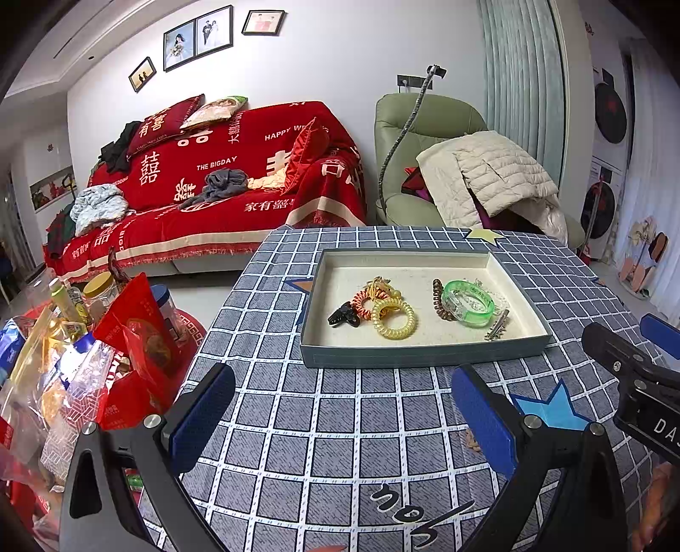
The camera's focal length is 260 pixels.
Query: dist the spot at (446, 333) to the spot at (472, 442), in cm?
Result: 14.2cm
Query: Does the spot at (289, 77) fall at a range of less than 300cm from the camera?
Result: yes
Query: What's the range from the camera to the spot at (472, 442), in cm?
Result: 18.2cm
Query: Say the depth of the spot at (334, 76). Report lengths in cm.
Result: 137.2cm
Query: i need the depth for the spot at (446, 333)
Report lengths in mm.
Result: 297mm
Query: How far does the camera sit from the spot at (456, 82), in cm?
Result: 132.0cm
